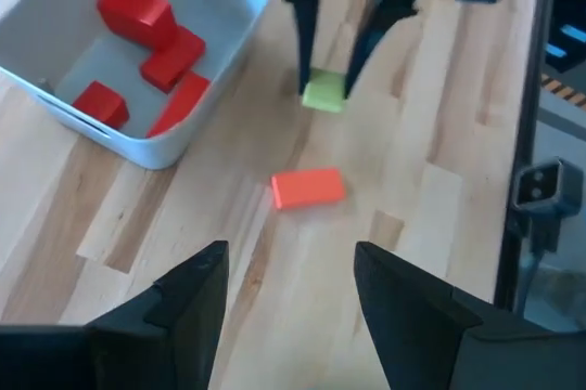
How big is the sideways gap from the hand to the orange-red block at column 98, row 102, and which way, in m?
Compared with the fingertips, the orange-red block at column 98, row 102 sits off to the side by 0.145 m left.
Along the direction of approach, how far does the orange block at column 310, row 187 lie ahead of the tips, in m?
The approach depth from the fingertips to the orange block at column 310, row 187 is about 0.197 m.
How far is the orange-red block at column 98, row 102 displaced vertically from the end effector's aim, in the end effector frame, in m?
The vertical component of the orange-red block at column 98, row 102's offset from the gripper axis, in the wrist image, is 0.032 m up.
Should the TCP slide left or right to align with the orange block at column 310, row 187?
For alignment with the orange block at column 310, row 187, the direction of travel is right.
The orange-red block at column 98, row 102: how far in front of the fingers, along the direction the hand points, in m?
The fingertips would draw level with the orange-red block at column 98, row 102 after a forward move of 0.191 m.
